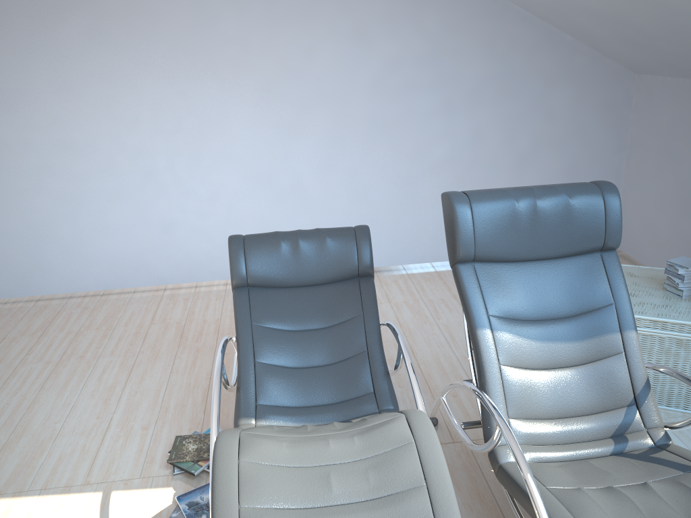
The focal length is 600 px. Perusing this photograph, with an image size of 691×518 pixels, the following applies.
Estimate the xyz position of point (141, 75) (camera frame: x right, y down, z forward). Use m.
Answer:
(-1.48, -1.33, 4.33)

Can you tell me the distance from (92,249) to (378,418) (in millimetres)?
3460

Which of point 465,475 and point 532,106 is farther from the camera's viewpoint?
point 532,106

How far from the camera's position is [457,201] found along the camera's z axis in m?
2.45

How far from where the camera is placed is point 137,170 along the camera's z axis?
455 centimetres

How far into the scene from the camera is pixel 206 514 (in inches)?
98.7

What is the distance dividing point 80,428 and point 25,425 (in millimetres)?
319

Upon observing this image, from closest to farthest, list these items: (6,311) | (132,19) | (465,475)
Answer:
(465,475) < (132,19) < (6,311)

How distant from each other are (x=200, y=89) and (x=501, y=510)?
345cm

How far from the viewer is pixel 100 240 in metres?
4.70

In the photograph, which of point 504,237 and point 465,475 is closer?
point 504,237

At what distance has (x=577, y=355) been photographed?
94.9 inches

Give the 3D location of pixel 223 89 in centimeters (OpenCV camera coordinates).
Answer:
(-91, -125, 443)

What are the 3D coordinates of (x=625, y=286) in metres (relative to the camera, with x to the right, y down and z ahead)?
(1.16, 0.11, 2.48)

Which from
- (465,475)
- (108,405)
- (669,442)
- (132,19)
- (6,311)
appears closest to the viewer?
(669,442)

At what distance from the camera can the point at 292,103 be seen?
4.52m

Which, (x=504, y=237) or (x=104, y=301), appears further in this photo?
(x=104, y=301)

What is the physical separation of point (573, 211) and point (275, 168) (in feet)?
8.84

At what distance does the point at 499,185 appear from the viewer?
4941 mm

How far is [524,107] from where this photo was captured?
4.74m

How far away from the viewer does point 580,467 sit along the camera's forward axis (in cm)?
215

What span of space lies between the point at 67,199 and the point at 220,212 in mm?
1154

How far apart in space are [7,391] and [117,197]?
5.46 ft
